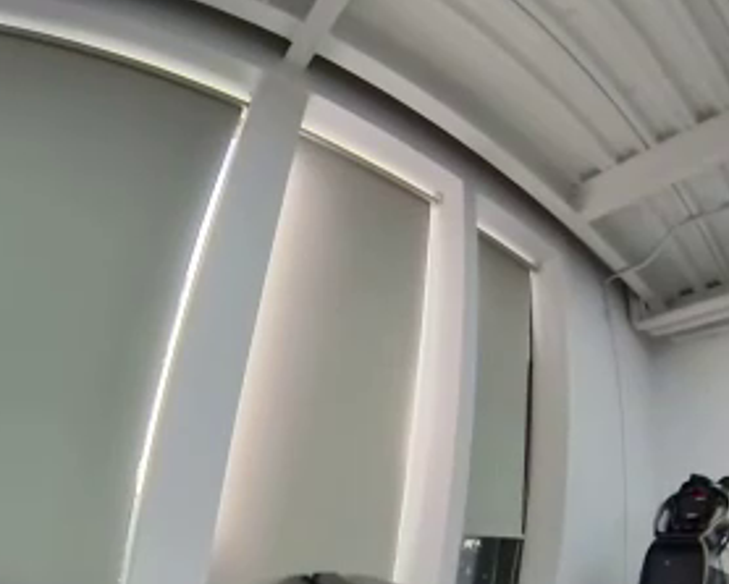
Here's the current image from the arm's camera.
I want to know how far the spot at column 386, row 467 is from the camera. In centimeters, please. 137.9cm
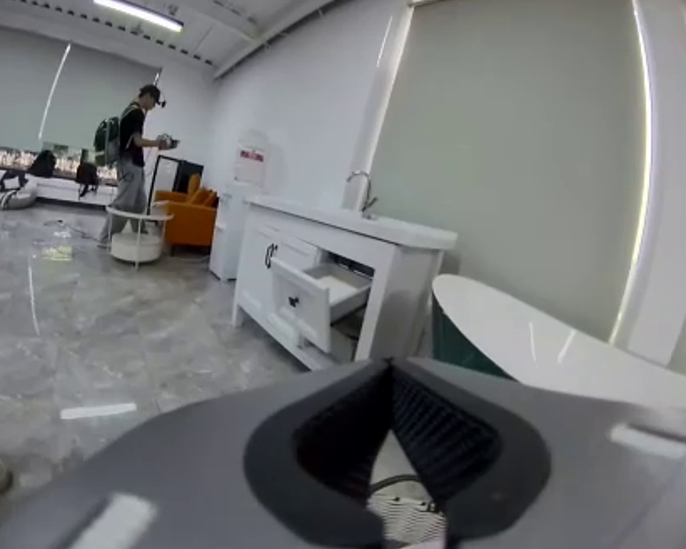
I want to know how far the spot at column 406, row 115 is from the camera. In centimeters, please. 132.4cm
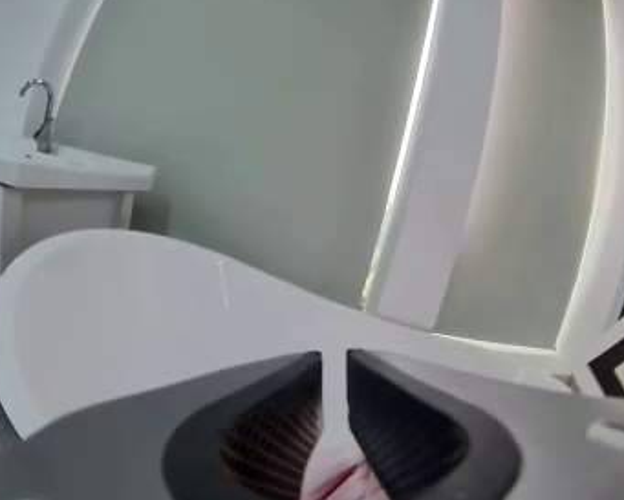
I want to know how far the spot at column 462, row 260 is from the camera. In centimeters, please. 94.6cm
